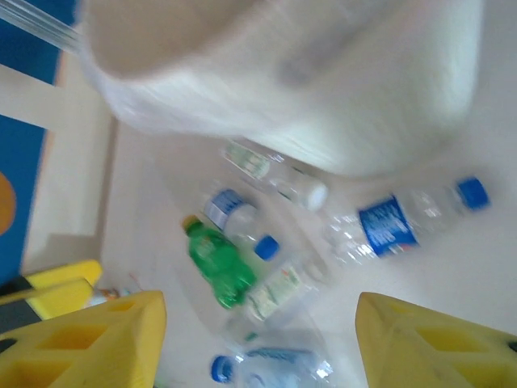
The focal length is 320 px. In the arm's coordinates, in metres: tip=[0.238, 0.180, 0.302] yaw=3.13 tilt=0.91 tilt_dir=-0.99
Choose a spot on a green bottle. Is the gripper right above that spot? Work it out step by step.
Green bottle: at (214, 255)
Spot straight below the gripper: (426, 284)
Error right in the picture ≈ -0.251 m
Error up in the picture ≈ 0.034 m
Picture right, in the arm's axes = (cos(yaw), sin(yaw)) = (cos(3.13), sin(3.13)) = (-1.000, 0.012)
Picture up, in the arm's axes = (-sin(yaw), cos(yaw)) = (-0.012, -1.000)
Move = error right × picture right + error up × picture up = -0.251 × (-1.000, 0.012) + 0.034 × (-0.012, -1.000) = (0.251, -0.037) m
Goal = tip + move = (0.238, 0.180) + (0.251, -0.037) = (0.489, 0.143) m
Distance to move = √(0.251² + (-0.037)²) = 0.254 m
Lined up (within 0.02 m)? 0.254 ≥ 0.02, so no
